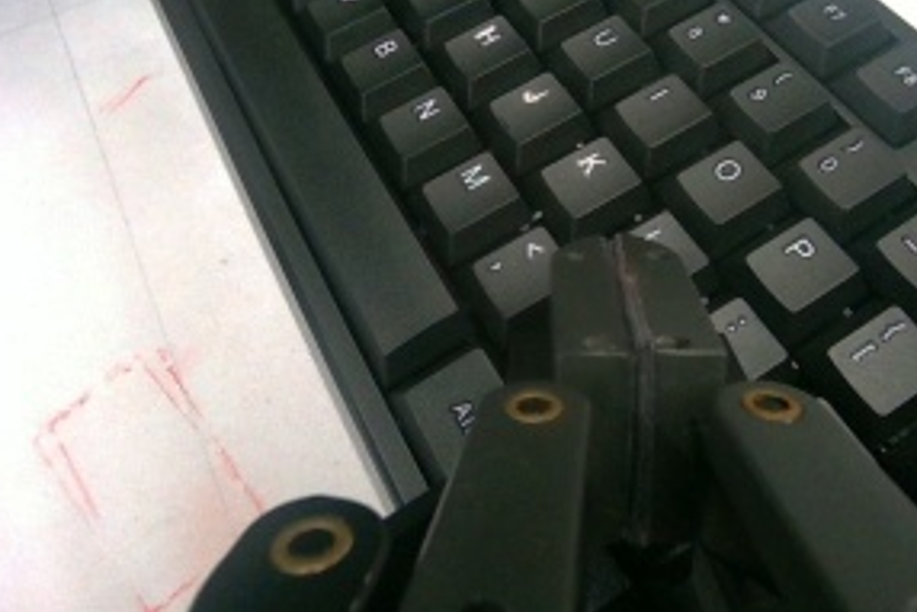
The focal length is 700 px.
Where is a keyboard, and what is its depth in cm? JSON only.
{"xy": [521, 62], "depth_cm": 13.7}
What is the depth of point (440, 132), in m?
0.130
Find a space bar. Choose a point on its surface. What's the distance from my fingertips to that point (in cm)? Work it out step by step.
Where the fingertips would meet: pixel (602, 295), depth ≈ 11.2 cm
Space bar: pixel (379, 273), depth ≈ 11.9 cm
Forward = object depth − fingertip depth = 11.9 − 11.2 = 0.7 cm
Right of the fingertips ≈ -3.7 cm
Down from the fingertips ≈ -0.3 cm
Total distance = √(forward² + right² + down²) = √(0.7² + (-3.7)² + (-0.3)²) = 3.8 cm
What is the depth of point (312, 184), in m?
0.129
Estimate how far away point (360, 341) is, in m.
0.117
